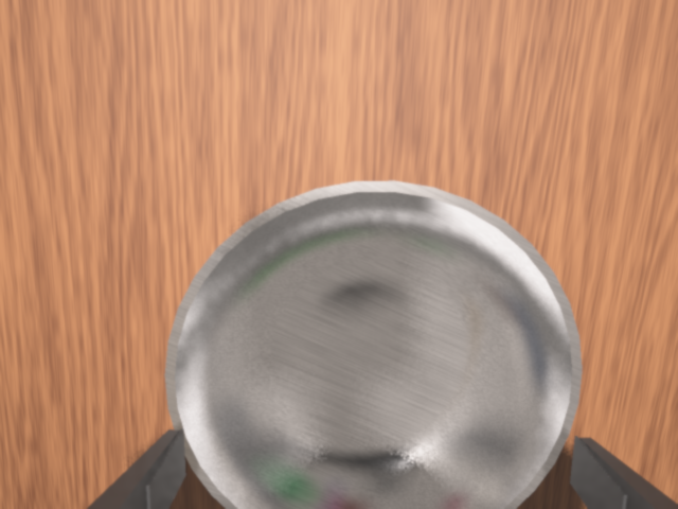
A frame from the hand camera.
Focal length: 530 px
<question>The bowl at (374, 356) and the point at (611, 75): distance? (Unit: mm)</question>
<answer>120</answer>
<question>Can you tell how far the point at (491, 161) is from the camera? (Unit: mm)</question>
<answer>173</answer>
<question>At what distance from the camera does the bowl at (374, 356) appear? (Unit: mm)</question>
<answer>185</answer>
<question>Estimate depth: the point at (256, 125). (Unit: mm)</question>
<answer>170</answer>
<question>Check whether the distance from the camera to the point at (611, 75) exceeds 94 millimeters. (yes/no)</question>
<answer>Yes</answer>
<question>What is the depth value of the point at (484, 174)? (Unit: mm)</question>
<answer>174</answer>
<question>Taking depth into account, what's the distance between the point at (219, 109) and the point at (491, 161)? (Unit: mm)</question>
<answer>90</answer>
